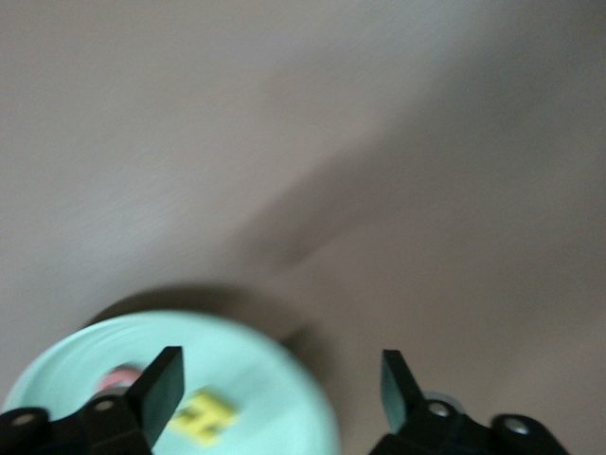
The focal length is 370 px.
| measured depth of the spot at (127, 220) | 21.6 cm. |
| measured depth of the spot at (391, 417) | 13.2 cm. |
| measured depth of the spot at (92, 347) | 22.7 cm. |
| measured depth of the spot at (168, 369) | 13.4 cm. |
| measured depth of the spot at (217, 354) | 23.4 cm. |
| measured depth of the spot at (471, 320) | 24.4 cm. |
